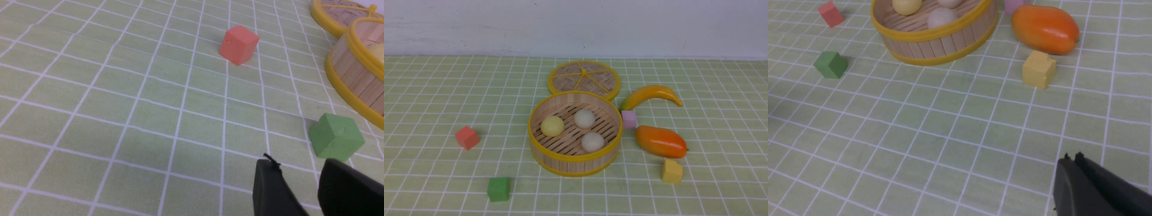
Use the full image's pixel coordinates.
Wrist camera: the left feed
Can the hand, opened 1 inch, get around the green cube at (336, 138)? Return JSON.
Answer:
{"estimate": false}
